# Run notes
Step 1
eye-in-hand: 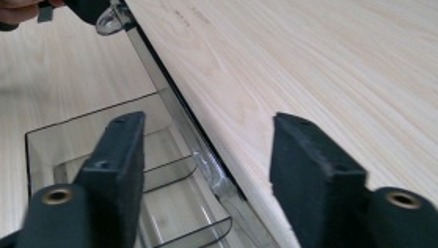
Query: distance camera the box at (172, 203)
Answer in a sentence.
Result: Its depth is about 261 millimeters.
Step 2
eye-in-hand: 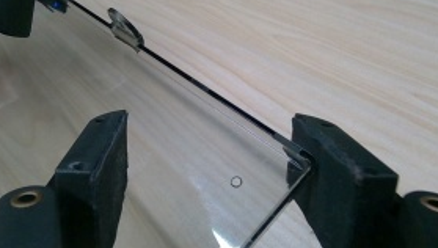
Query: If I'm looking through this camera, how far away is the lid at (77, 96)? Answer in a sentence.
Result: It's roughly 234 millimeters from the lens.
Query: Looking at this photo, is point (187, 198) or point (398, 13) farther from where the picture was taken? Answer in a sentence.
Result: Point (398, 13) lies farther out.
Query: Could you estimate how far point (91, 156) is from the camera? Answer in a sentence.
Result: Point (91, 156) sits about 65 millimeters away.
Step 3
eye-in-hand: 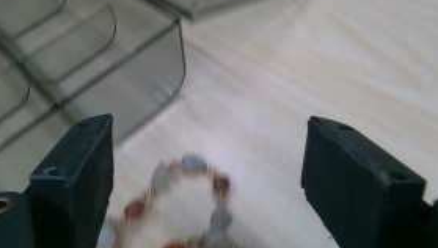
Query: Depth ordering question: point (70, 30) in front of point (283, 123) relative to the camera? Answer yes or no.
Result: No.
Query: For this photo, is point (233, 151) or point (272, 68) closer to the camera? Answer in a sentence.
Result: It looks like point (233, 151) is nearer.
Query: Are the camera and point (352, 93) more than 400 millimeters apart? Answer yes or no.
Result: No.
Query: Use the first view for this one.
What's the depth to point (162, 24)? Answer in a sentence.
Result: It's about 451 millimeters away.
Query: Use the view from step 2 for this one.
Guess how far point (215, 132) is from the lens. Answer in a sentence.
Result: The camera is 205 millimeters from point (215, 132).
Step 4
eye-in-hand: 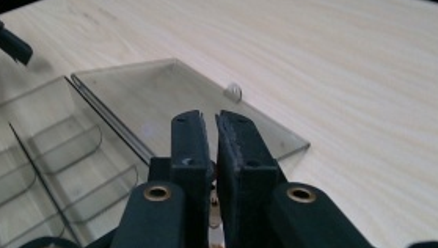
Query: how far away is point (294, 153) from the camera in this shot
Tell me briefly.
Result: Around 284 millimeters.
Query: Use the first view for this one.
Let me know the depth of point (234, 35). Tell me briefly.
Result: Around 426 millimeters.
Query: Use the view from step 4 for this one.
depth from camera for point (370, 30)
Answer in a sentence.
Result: It's roughly 423 millimeters from the lens.
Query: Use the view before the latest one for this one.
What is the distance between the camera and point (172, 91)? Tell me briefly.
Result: Roughly 176 millimeters.
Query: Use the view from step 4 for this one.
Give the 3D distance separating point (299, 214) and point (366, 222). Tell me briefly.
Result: About 199 millimeters, straight-line.
